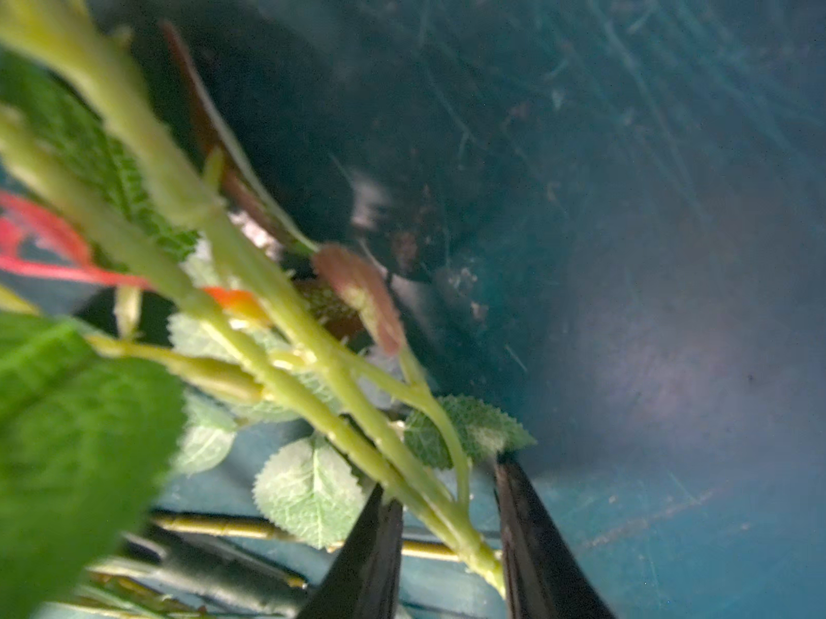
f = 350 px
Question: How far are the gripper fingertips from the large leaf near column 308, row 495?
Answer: roughly 3.6 cm

